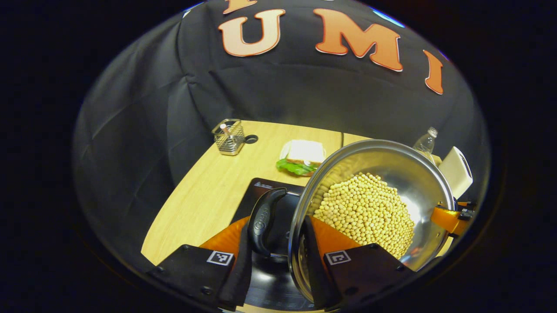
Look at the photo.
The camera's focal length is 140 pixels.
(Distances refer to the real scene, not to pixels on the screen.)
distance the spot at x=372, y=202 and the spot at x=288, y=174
22.1 cm
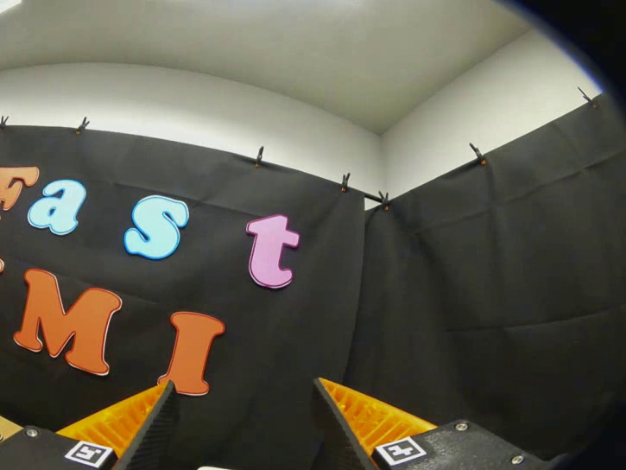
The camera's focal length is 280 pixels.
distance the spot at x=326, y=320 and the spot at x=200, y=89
209.5 cm
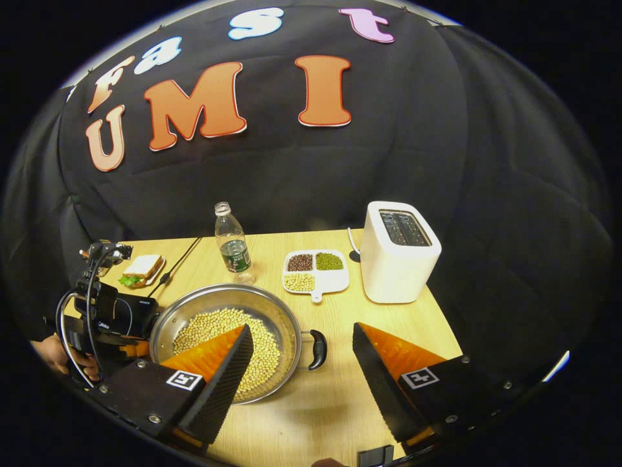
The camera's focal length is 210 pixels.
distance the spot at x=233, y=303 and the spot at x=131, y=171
68.7 cm
